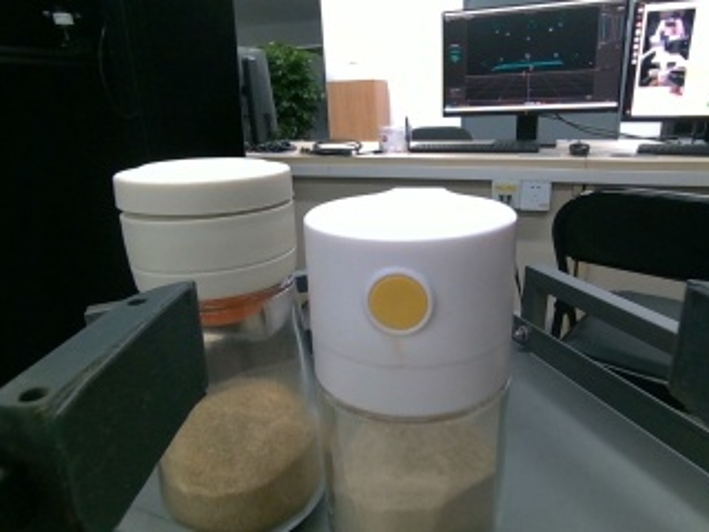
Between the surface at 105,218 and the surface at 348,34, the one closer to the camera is the surface at 105,218.
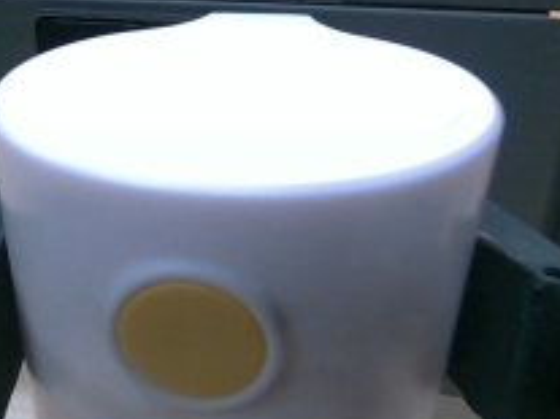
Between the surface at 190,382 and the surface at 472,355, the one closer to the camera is the surface at 190,382.
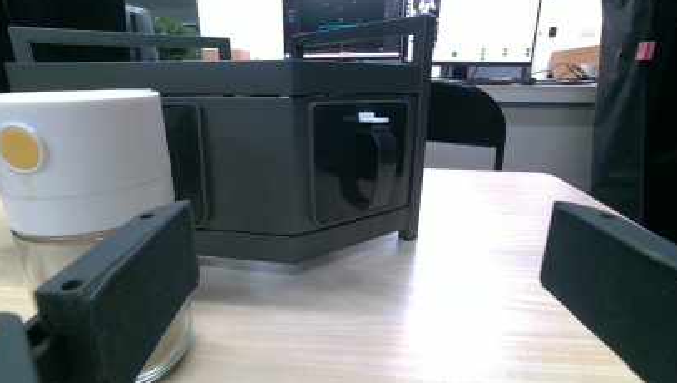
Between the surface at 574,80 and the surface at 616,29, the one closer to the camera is the surface at 616,29.
